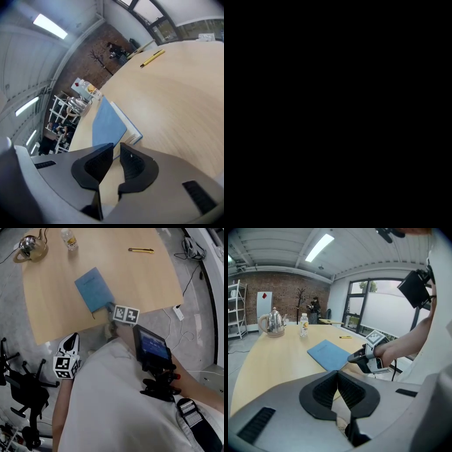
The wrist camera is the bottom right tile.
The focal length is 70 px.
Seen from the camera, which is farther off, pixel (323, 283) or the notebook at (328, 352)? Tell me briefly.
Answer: Farther: pixel (323, 283)
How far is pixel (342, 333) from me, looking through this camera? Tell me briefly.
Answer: Its depth is about 84.9 cm.
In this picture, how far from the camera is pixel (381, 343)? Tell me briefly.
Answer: The camera is 21.5 cm from pixel (381, 343).
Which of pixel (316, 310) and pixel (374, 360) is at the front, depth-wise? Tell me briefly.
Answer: Pixel (374, 360) is closer to the camera.
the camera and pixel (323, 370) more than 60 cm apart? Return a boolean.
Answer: false
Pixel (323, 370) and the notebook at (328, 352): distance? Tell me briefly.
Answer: ~10.6 cm
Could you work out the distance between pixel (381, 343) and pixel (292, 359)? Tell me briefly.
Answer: approx 38.9 cm
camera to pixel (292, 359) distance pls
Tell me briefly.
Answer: Pixel (292, 359) sits about 26.7 cm away.
